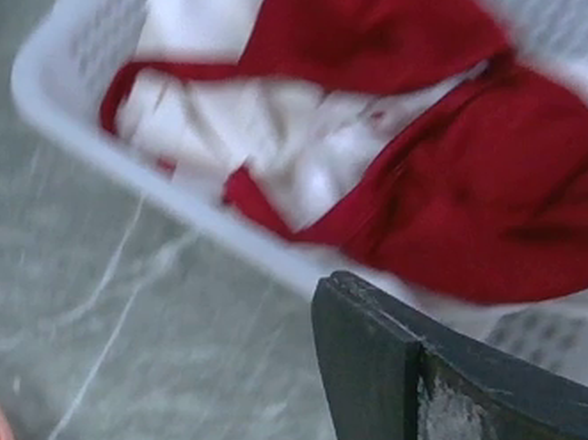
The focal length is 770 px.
Which is nearest the camera out of pixel x=402, y=329 and pixel x=430, y=275? Pixel x=402, y=329 is closer to the camera.
How far off is pixel x=402, y=329 from pixel x=359, y=22 (inches)? They're about 14.0 inches apart.
what depth is pixel x=414, y=293 at
I need it in inches. I'd estimate 14.9 inches.
For this photo, is pixel x=71, y=27 or pixel x=359, y=22 closer to the camera? pixel x=71, y=27
Camera-to-pixel x=306, y=213 range (inches)? Close to 15.8 inches.
What depth would a depth sensor at the camera report for pixel x=31, y=316 (inches)? Approximately 16.5 inches.
what is distance between pixel x=31, y=316 and pixel x=306, y=213
I need it in inches. I'd say 6.5 inches.
